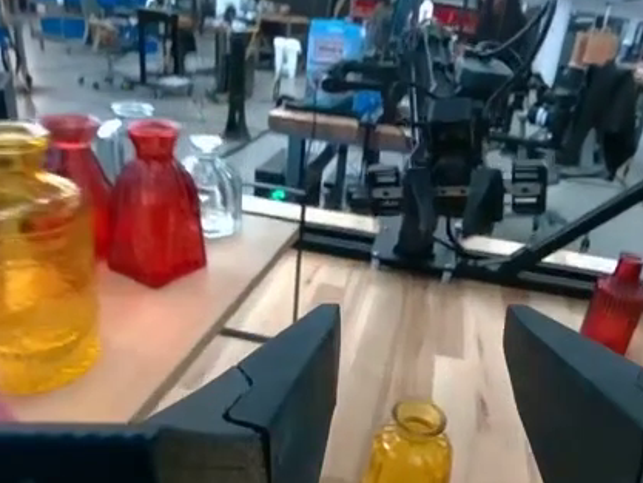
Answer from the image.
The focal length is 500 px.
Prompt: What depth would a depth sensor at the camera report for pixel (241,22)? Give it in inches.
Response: From the lens, pixel (241,22) is about 188.7 inches away.

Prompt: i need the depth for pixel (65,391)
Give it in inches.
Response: From the lens, pixel (65,391) is about 10.7 inches away.

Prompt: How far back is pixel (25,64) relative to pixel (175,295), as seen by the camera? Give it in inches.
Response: Depth-wise, pixel (25,64) exceeds pixel (175,295) by 182.5 inches.

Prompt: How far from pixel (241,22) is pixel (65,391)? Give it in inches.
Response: The direct distance between pixel (65,391) and pixel (241,22) works out to 198.2 inches.

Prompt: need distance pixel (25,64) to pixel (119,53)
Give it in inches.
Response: The real-world distance between pixel (25,64) and pixel (119,53) is approximately 34.1 inches.

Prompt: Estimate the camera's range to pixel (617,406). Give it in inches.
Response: Along the camera's viewing axis, pixel (617,406) is 2.4 inches out.

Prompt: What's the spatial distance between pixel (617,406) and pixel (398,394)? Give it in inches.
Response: Going straight from pixel (617,406) to pixel (398,394) covers 18.1 inches.

